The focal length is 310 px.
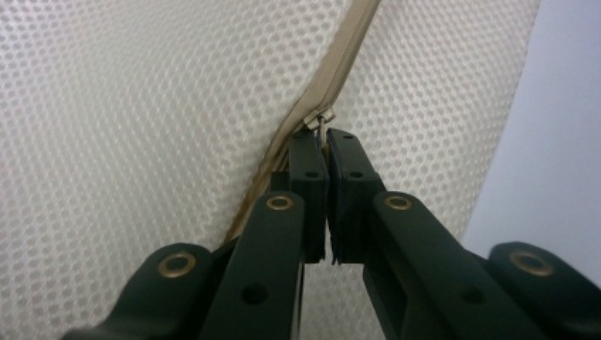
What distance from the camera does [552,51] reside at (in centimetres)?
15.9

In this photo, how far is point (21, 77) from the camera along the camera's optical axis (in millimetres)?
146

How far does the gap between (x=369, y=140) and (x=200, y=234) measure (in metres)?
0.07

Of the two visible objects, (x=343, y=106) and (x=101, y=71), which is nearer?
(x=343, y=106)

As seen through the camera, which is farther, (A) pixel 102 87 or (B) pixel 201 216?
(A) pixel 102 87

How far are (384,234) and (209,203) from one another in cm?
7.0

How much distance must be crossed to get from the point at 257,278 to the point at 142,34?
150 millimetres

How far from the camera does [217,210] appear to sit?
0.373ft

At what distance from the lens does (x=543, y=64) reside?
0.16 metres

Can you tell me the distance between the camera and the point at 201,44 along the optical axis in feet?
0.41

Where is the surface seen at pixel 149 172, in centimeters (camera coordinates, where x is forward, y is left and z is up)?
(12.6, 6.2, -0.1)

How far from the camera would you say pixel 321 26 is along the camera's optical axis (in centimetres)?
11.2

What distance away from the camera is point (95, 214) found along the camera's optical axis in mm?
131

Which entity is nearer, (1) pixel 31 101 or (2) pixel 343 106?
(2) pixel 343 106

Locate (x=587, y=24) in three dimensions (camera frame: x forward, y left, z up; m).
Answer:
(0.167, -0.156, 0.079)

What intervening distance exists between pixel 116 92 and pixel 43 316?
98 mm

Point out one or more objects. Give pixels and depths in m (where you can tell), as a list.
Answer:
- tan zipper (347, 48): 0.114 m
- mesh laundry bag (142, 106)

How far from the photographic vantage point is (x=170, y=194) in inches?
4.68
